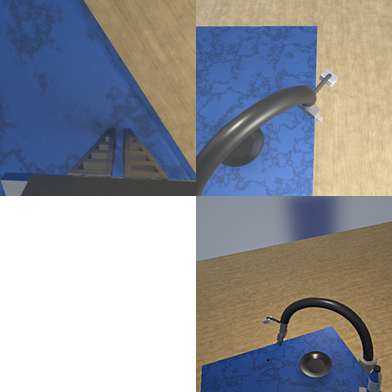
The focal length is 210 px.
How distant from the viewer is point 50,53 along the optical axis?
0.517 feet

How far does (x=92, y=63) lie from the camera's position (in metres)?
0.149

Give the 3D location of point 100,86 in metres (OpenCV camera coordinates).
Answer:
(0.002, -0.009, 0.152)

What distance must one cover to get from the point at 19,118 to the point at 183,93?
0.916 m

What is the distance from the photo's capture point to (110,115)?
0.155m

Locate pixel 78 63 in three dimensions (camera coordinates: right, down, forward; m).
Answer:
(-0.014, -0.025, 0.153)

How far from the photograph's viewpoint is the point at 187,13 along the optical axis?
86.9cm

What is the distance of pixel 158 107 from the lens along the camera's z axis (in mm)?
1021

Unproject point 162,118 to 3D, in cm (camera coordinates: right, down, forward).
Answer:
(33.3, 10.8, 102.9)

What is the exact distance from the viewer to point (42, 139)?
0.597 ft

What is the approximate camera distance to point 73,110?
0.164 m

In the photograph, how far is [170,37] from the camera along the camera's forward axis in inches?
36.09

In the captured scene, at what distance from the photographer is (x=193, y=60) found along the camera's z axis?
0.909 metres
